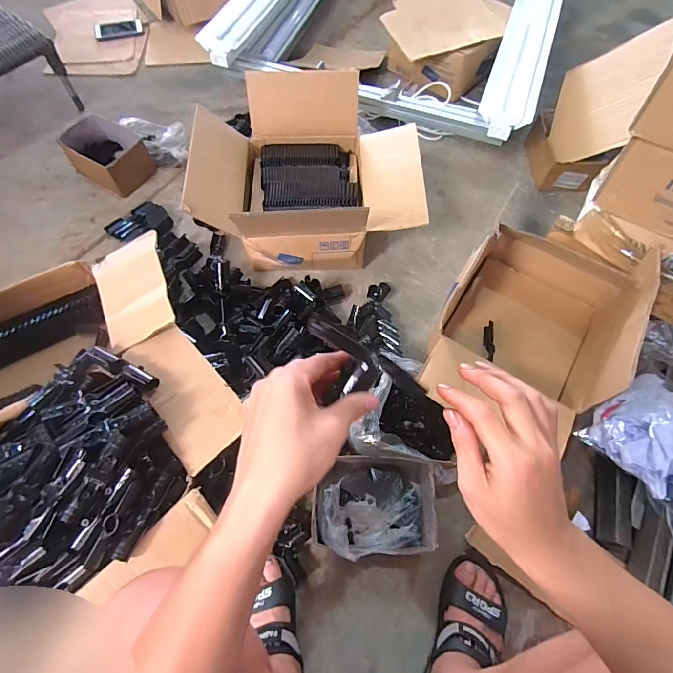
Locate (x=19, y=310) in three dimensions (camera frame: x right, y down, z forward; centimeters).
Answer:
(-68.0, -5.6, 83.5)

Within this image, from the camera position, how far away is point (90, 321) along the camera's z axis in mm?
877

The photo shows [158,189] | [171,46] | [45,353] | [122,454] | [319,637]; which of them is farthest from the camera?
[171,46]

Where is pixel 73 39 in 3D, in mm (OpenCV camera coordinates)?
(-880, -991, 1301)

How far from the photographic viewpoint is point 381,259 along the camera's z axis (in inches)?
38.70

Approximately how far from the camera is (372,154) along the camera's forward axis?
3.068 feet

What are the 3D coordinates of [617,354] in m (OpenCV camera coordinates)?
(0.461, 0.029, 0.638)

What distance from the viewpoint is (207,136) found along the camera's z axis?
2.793 ft

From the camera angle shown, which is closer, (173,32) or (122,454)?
(122,454)

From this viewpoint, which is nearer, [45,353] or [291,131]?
[45,353]

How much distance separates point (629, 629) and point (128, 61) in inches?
68.08

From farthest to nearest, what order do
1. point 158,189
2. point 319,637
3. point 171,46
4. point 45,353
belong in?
point 171,46, point 158,189, point 45,353, point 319,637

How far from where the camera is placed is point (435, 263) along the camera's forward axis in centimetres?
96.8

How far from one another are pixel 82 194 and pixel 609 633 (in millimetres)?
1303

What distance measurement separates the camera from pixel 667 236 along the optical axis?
65.3 cm

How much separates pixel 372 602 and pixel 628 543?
1.510 ft

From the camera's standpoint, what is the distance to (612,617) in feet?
0.89

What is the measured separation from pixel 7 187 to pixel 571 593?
1.40 meters

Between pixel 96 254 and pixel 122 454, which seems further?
pixel 96 254

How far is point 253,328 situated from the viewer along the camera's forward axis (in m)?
0.81

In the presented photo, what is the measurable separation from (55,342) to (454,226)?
0.98 metres

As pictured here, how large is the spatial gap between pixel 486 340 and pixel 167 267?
29.33 inches

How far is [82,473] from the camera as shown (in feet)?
1.79
